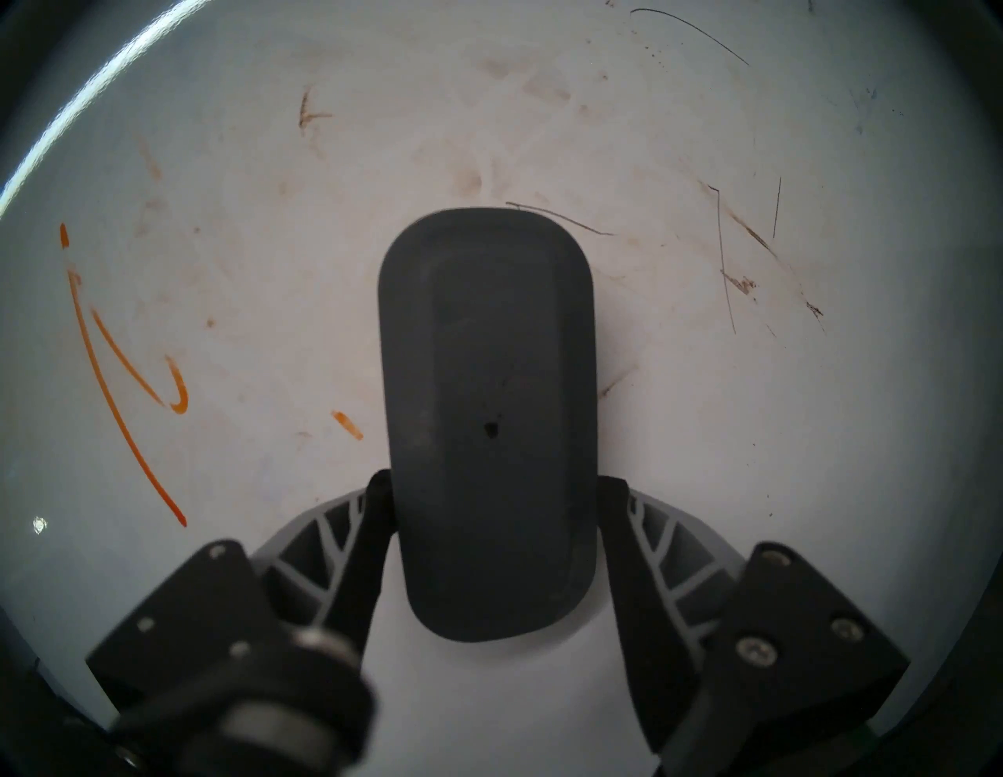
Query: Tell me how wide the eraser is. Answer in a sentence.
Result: I'd put it at 0.057 m.
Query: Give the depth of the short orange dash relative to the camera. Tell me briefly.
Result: Close to 0.116 m.
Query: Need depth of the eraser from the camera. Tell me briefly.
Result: 0.096 m.
